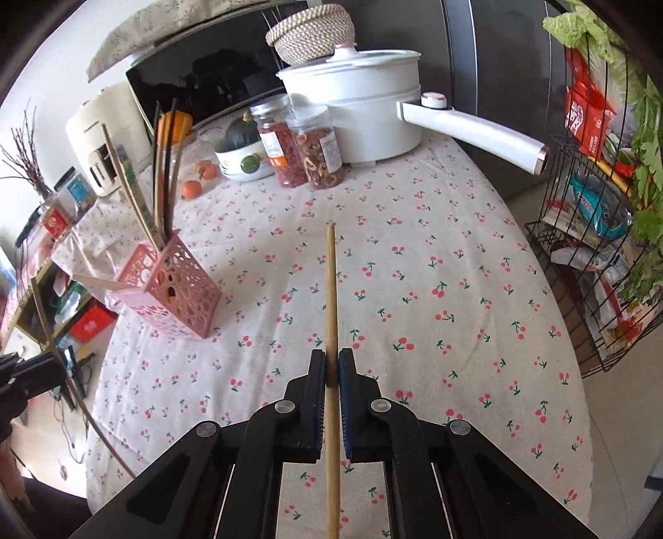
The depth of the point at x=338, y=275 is 26.5 cm.
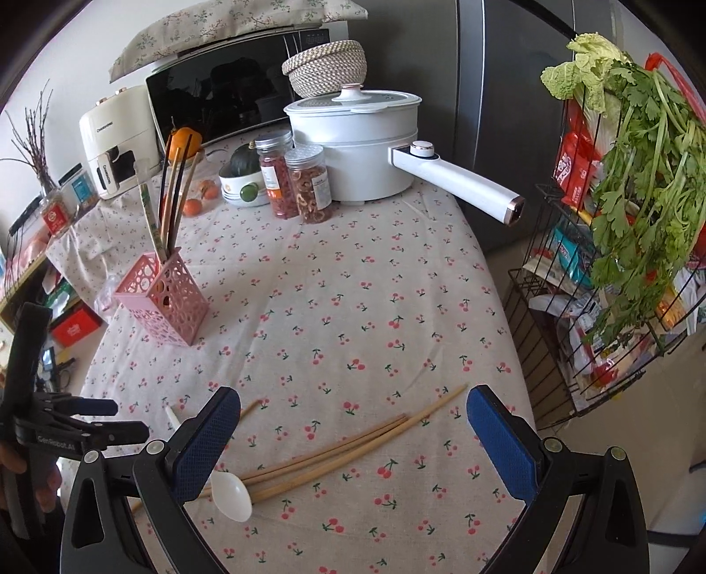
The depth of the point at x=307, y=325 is 30.1 cm.
